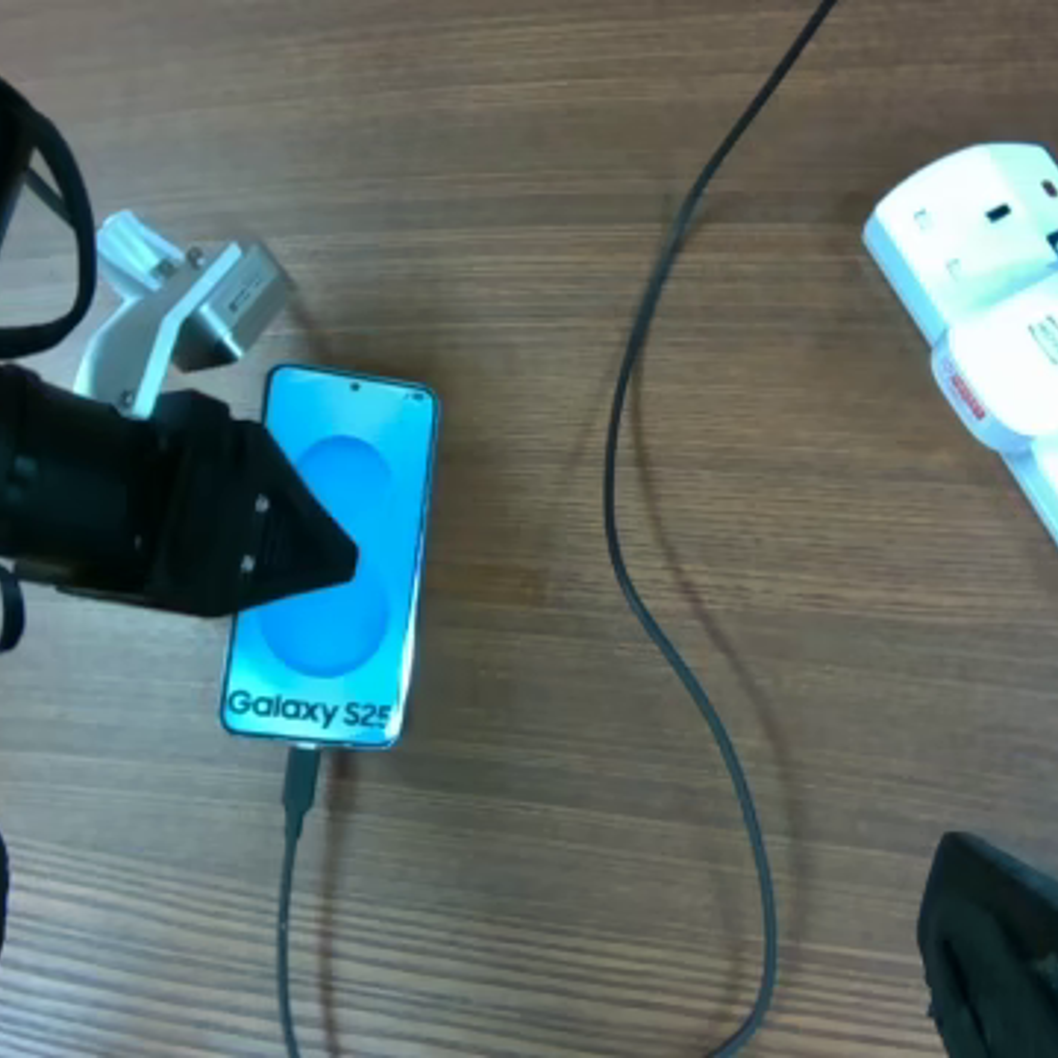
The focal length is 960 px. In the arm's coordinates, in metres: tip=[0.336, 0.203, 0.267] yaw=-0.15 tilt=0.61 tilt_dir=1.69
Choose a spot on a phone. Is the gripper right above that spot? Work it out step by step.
Phone: pixel (318, 659)
Spot straight below the gripper: (599, 728)
Error right in the image ≈ -0.103 m
Error up in the image ≈ 0.026 m
Image right, in the arm's axes = (cos(yaw), sin(yaw)) = (cos(-0.15), sin(-0.15)) = (0.989, -0.149)
Image up, in the arm's axes = (-sin(yaw), cos(yaw)) = (0.149, 0.989)
Move = error right · image right + error up · image up = -0.103 · (0.989, -0.149) + 0.026 · (0.149, 0.989) = (-0.098, 0.041) m
Target = tip + move = (0.336, 0.203) + (-0.098, 0.041) = (0.238, 0.244) m
Length of the move = √((-0.098)² + 0.041²) = 0.106 m
Lined up (within 0.02 m)? 0.106 ≥ 0.02, so no
